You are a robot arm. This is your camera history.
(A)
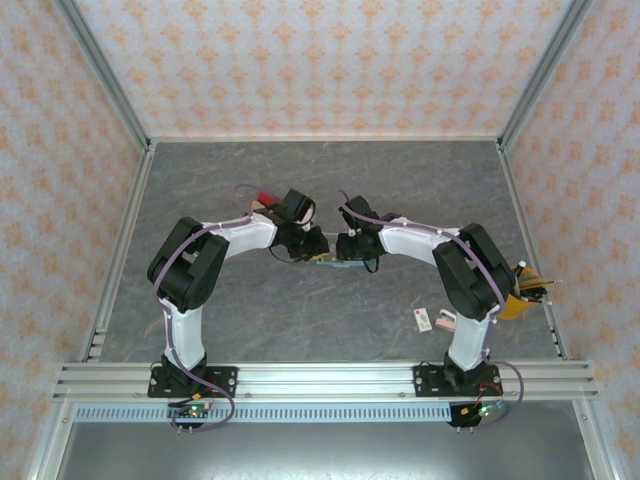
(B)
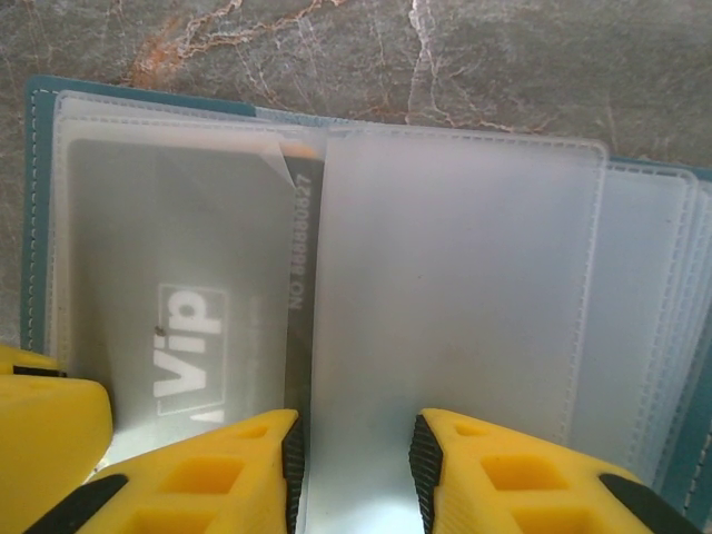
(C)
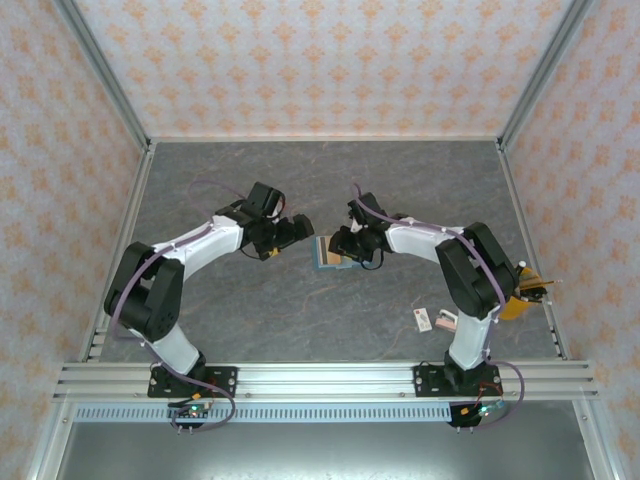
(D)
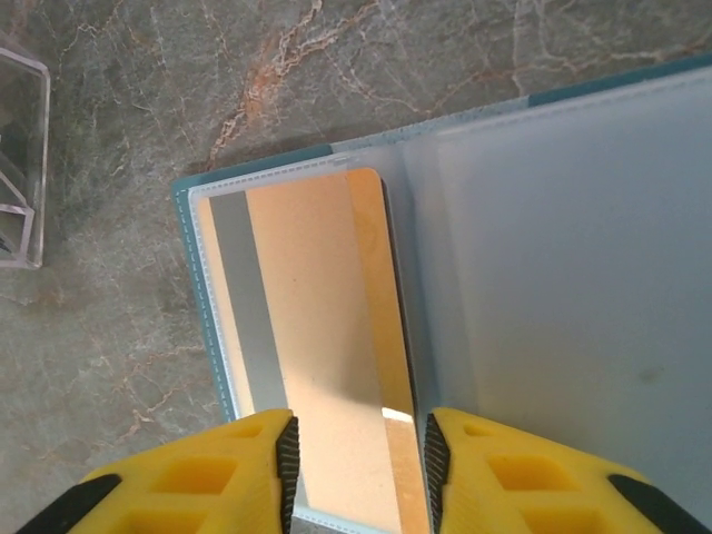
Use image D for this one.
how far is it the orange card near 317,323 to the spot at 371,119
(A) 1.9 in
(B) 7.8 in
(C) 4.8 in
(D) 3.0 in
A
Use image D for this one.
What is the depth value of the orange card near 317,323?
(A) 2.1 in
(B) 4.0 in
B
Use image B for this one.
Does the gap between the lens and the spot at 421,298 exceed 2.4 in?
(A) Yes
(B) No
A
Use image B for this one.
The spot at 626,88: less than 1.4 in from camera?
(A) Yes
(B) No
B
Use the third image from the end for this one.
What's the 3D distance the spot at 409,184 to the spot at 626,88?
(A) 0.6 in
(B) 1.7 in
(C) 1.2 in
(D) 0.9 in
B
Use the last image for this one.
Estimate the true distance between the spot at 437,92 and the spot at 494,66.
0.5 in
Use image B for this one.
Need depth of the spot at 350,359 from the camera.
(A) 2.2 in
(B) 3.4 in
B
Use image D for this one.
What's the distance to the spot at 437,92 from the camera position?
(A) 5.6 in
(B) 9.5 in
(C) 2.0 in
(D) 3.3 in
D
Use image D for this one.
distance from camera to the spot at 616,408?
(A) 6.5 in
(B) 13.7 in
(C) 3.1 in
C
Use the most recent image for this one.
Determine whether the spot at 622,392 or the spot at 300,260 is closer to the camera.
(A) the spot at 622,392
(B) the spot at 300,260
A
